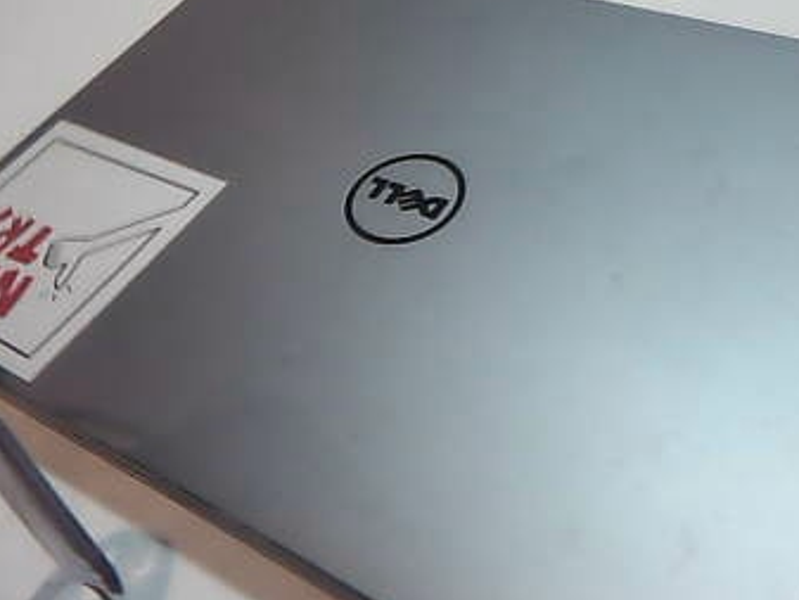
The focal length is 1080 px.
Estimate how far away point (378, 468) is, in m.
0.28
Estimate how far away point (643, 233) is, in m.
0.32
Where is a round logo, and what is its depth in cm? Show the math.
Location: (401, 198)
Endpoints: (348, 219), (465, 180)
Size in the image = sqrt((465 - 348)^2 + (219 - 180)^2) = 123 px
Physical size: about 4.0 cm
Depth = focal length * physical size / size in the image = 1080 * 4.0 / 123 = 35.1 cm
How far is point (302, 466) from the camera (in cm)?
28.6
